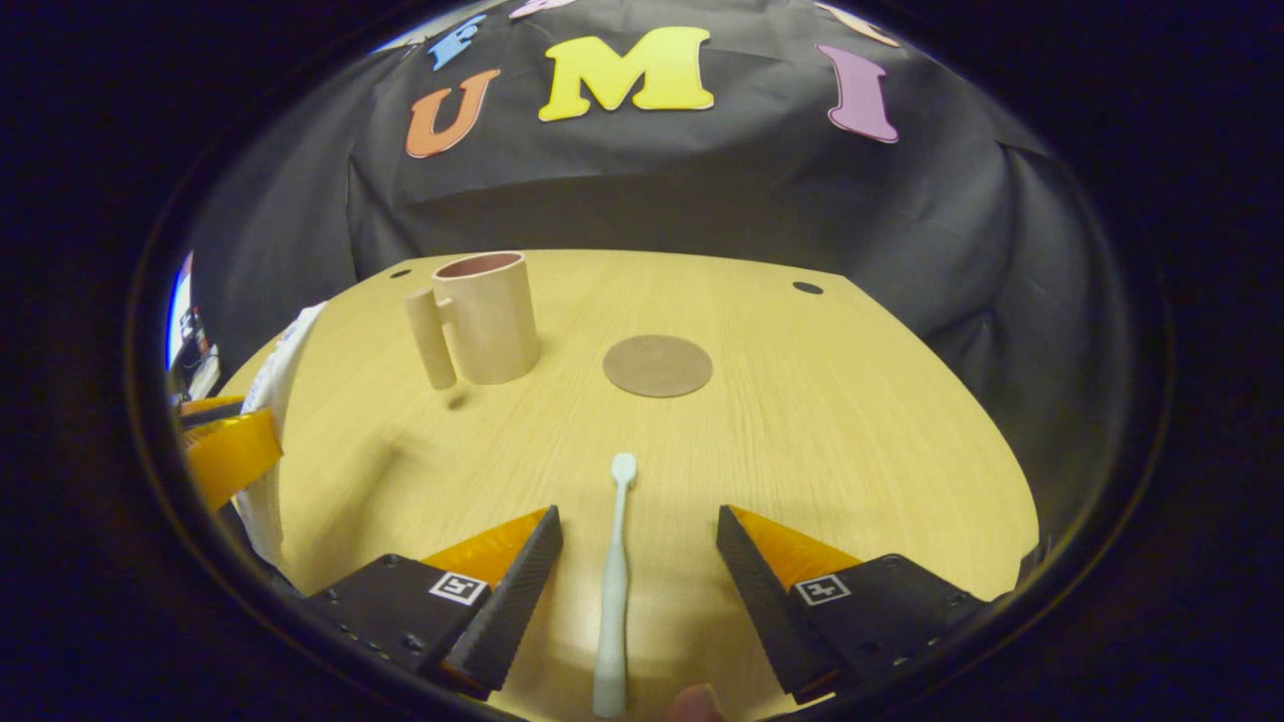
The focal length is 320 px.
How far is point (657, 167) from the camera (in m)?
0.49
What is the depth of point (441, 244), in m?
0.65
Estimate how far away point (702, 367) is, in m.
0.27
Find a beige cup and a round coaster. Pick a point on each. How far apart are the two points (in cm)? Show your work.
Beige cup: pixel (474, 302), depth ≈ 19.4 cm
Round coaster: pixel (653, 364), depth ≈ 27.2 cm
Gap across the image ≈ 13.2 cm
Depth gap = 27.2 - 19.4 = 7.8 cm
Distance = √(gap across the image² + depth gap²) = √(13.2² + 7.8²) = 15.3 cm
